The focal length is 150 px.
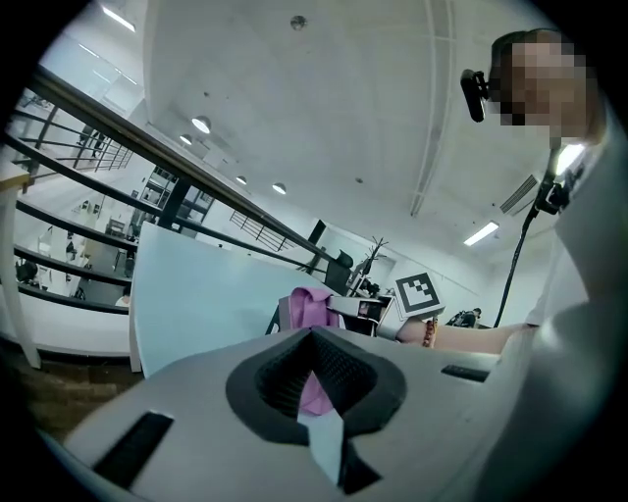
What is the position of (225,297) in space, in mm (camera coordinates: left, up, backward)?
(215, -115, -320)

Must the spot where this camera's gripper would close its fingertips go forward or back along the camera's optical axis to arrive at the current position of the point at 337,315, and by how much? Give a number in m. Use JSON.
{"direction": "forward", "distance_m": 0.160}

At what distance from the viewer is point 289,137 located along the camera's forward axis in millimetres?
3460

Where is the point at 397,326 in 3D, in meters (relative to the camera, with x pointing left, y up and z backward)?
(-0.118, -0.108, -0.179)

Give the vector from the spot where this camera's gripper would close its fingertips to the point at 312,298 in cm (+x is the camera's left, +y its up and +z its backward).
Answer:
(1.0, -3.6, -15.7)

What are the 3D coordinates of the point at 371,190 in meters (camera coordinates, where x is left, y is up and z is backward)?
(-1.774, 1.845, -4.221)

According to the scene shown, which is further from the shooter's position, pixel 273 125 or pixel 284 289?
pixel 273 125

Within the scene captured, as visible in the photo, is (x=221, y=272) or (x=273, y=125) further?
(x=273, y=125)

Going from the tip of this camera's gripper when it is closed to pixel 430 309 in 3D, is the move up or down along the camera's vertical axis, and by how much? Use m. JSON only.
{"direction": "down", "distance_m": 0.028}

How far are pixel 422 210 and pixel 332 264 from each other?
3.83m

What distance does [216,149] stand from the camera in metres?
4.52

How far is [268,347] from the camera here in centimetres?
7.5

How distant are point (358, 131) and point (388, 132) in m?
0.62

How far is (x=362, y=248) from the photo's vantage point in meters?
5.17

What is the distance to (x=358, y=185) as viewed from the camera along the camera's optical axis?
14.081 feet

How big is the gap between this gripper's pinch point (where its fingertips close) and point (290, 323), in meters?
0.15

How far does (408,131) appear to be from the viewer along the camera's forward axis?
2.00 meters

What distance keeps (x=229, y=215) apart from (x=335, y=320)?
8.30m

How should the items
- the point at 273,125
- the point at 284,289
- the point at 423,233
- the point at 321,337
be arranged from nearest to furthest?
1. the point at 321,337
2. the point at 284,289
3. the point at 273,125
4. the point at 423,233

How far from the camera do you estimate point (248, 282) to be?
484 millimetres

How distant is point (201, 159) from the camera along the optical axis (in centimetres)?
460.4

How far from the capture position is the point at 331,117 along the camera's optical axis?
2470mm

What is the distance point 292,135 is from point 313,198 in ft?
7.60

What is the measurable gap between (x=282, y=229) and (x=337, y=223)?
4182mm

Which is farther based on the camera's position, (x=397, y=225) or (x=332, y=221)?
(x=332, y=221)

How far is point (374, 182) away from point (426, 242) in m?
2.45

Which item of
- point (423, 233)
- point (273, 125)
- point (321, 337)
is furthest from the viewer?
point (423, 233)
